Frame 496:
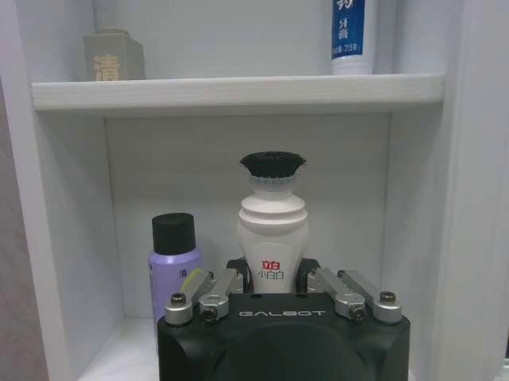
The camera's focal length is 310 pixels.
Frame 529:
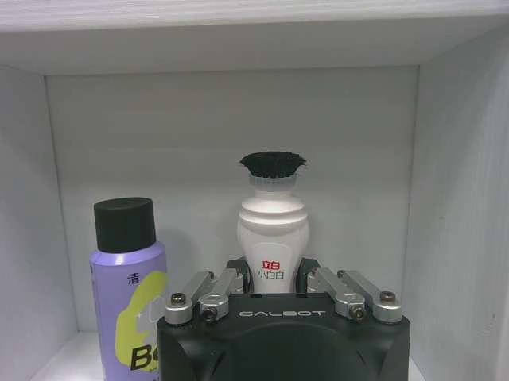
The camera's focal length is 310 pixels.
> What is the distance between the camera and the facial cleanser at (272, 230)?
~16.6 cm
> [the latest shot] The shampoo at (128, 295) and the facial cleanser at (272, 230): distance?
~9.2 cm
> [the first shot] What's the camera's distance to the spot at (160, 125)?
~28.4 cm
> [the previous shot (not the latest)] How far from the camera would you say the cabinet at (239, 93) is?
~18.9 cm
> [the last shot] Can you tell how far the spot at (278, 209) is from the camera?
~16.7 cm
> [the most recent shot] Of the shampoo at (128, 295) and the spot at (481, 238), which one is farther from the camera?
The shampoo at (128, 295)
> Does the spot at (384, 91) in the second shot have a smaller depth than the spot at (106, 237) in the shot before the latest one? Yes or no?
Yes
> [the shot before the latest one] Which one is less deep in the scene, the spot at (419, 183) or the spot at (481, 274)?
The spot at (481, 274)
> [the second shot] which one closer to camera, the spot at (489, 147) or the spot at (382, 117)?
The spot at (489, 147)
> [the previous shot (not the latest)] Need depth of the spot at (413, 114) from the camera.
~21.4 cm
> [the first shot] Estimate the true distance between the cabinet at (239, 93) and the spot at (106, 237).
~19.0 cm
